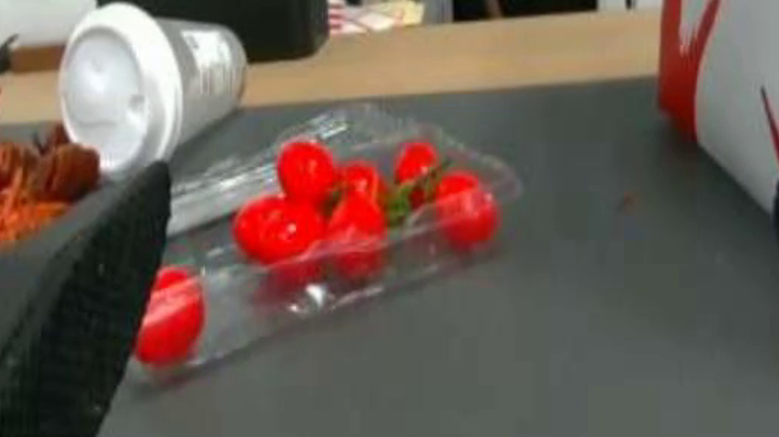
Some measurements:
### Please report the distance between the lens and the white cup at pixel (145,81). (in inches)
~18.6 in

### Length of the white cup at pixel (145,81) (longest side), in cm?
~12.7 cm

